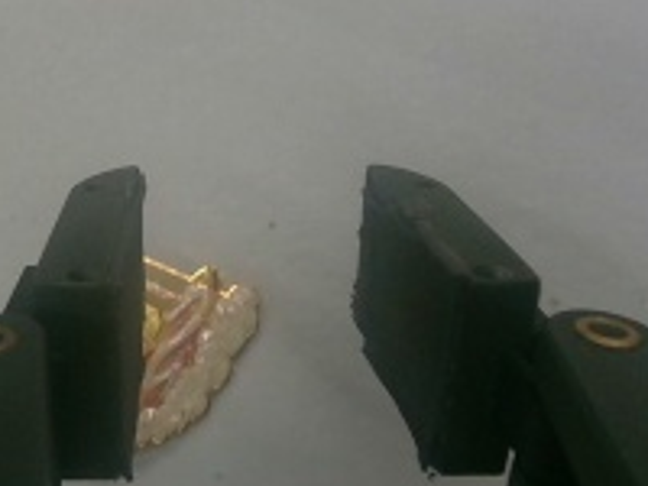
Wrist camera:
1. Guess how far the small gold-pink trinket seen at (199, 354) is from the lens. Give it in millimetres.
That's 136 mm.
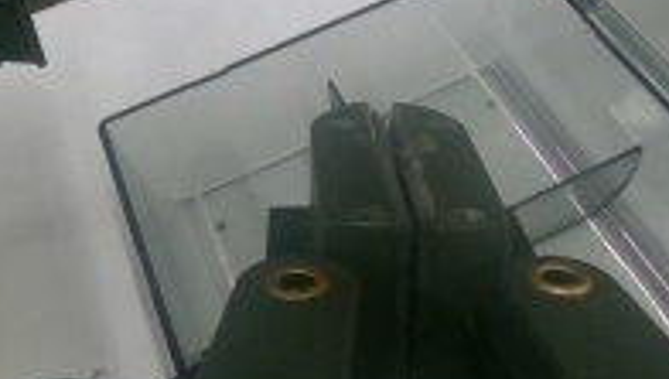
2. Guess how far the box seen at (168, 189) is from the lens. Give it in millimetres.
That's 214 mm.
